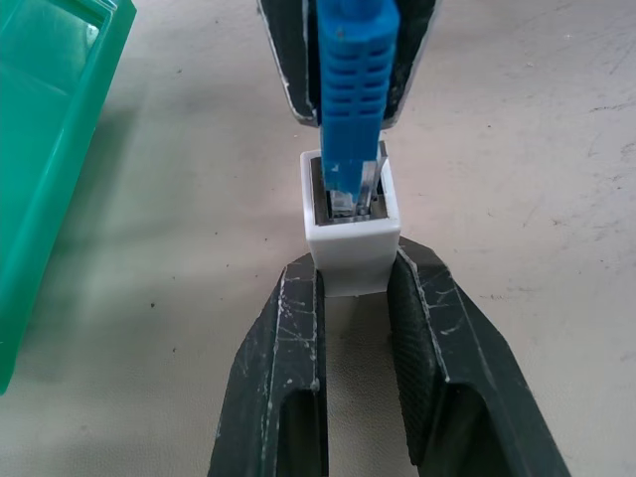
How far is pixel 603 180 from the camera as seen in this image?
4.27 inches

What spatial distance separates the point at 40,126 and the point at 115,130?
43 mm

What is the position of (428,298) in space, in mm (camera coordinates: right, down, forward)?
(20, 10, 70)

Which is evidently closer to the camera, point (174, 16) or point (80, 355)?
point (80, 355)

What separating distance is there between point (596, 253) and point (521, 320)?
28 millimetres

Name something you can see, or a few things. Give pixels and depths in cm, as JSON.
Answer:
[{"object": "white coupler", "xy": [351, 242], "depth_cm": 7.6}]

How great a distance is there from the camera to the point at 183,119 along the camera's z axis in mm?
147

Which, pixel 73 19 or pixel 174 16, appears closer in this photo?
pixel 73 19

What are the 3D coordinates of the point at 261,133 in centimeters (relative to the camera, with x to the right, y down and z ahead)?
(-2.0, -3.7, 13.5)

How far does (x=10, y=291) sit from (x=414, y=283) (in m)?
0.095

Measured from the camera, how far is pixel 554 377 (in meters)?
0.087

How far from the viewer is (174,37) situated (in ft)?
0.578

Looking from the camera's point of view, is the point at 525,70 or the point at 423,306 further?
the point at 525,70

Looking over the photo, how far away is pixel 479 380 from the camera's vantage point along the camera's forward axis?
0.191 ft

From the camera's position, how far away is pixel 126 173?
138mm

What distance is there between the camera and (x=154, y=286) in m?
0.113

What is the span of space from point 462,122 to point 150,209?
0.345ft

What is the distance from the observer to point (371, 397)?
0.289 ft
